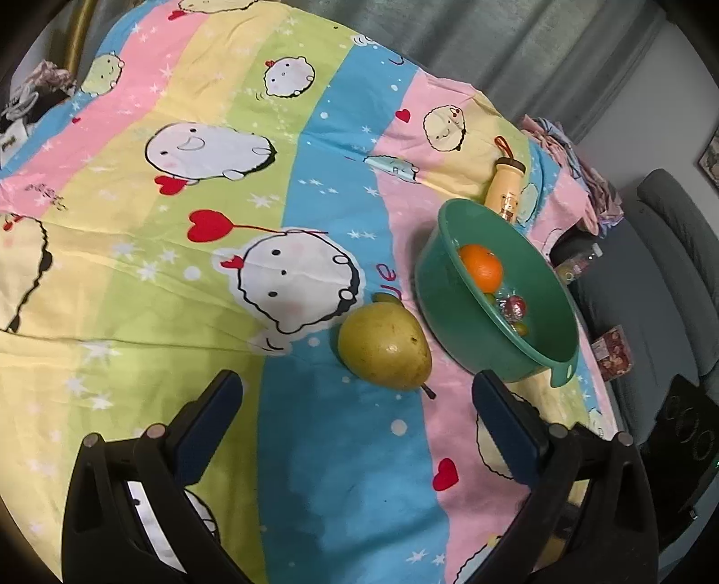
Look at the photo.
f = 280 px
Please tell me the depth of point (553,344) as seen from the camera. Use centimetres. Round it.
Approximately 25 centimetres
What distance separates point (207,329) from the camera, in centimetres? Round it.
Approximately 16 centimetres
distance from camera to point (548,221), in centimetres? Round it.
Approximately 59 centimetres
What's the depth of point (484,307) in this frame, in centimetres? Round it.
Approximately 18 centimetres
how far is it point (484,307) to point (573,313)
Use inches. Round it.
Approximately 7 inches
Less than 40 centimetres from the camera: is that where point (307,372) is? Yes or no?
Yes
